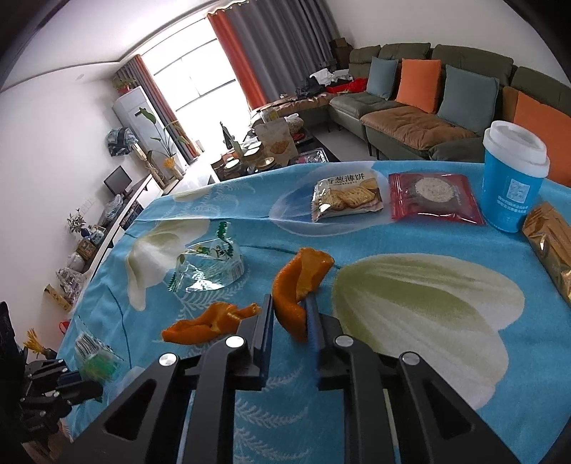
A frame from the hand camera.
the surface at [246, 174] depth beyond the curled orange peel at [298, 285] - 857 mm
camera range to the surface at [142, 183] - 2243 mm
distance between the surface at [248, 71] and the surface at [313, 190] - 3492 mm
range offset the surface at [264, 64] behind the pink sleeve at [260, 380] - Can't see any pink sleeve
